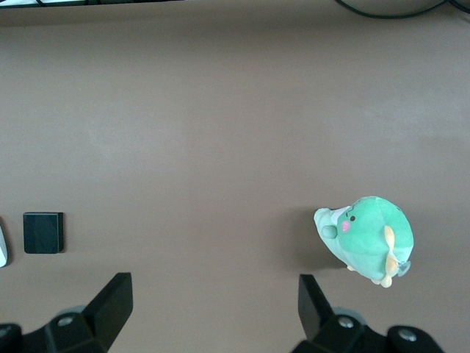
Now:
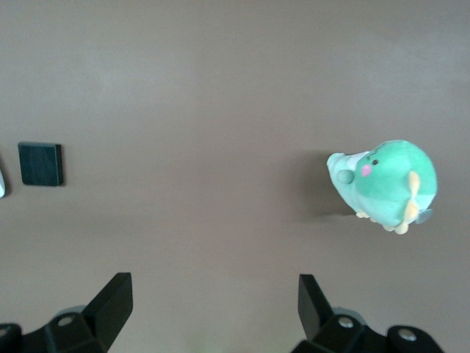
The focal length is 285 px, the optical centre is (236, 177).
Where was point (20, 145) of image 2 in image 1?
[25, 215]
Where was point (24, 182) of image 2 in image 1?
[26, 250]
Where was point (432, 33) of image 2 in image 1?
[394, 98]
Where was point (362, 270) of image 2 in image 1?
hidden
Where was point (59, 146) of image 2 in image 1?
[61, 214]
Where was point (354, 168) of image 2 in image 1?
[336, 224]
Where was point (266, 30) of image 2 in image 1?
[247, 103]
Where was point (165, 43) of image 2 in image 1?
[159, 119]
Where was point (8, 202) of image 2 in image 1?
[9, 270]
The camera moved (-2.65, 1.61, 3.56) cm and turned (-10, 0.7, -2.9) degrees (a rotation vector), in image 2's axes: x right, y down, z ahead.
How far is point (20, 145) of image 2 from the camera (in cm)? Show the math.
Match in image 1: (25, 215)
Lens distortion: small
Without the rotation = (25, 215) rotated by (10, -0.7, 2.9) degrees = (20, 154)
Disparity in y = 154 − 145 = 9 px, too small to triangulate
Depth by eye ≈ 54.1 cm
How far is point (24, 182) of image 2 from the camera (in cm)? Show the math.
Match in image 1: (26, 250)
Lens distortion: small
Without the rotation = (26, 250) rotated by (10, -0.7, 2.9) degrees = (24, 189)
Disparity in y = 189 − 182 = 7 px, too small to triangulate
Depth by eye ≈ 56.0 cm
